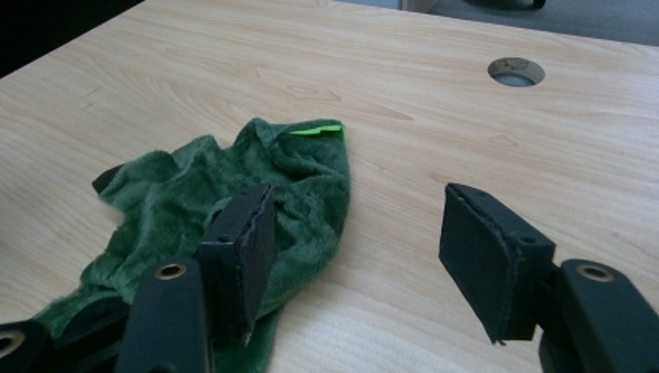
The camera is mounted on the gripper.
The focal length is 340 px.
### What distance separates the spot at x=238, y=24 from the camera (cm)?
Close to 44.4 cm.

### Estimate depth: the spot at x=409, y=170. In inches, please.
Roughly 10.0 in.

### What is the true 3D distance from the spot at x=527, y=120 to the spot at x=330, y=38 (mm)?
233 mm or so.

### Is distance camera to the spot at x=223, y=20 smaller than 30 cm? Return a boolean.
False

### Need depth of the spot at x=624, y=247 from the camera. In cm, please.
That's 19.9 cm.

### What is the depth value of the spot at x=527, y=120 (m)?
I'd say 0.274 m.

